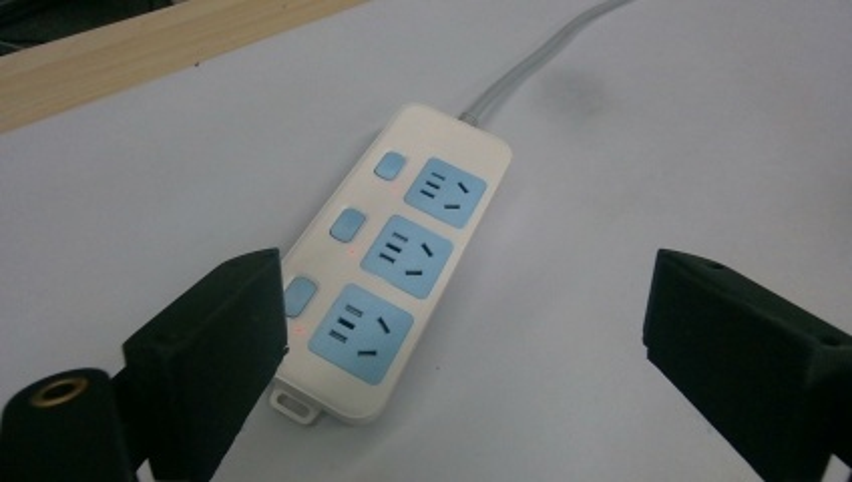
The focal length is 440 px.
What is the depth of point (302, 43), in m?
0.31
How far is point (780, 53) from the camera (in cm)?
37.1
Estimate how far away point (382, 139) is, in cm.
23.7
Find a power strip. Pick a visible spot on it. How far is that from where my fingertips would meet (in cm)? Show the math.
Where the fingertips would meet: at (463, 270), depth ≈ 11.4 cm
Power strip: at (368, 266), depth ≈ 20.0 cm
Forward = object depth − fingertip depth = 20.0 − 11.4 = 8.6 cm
Right of the fingertips ≈ -3.6 cm
Down from the fingertips ≈ 0.4 cm
Distance = √(forward² + right² + down²) = √(8.6² + (-3.6)² + 0.4²) = 9.3 cm
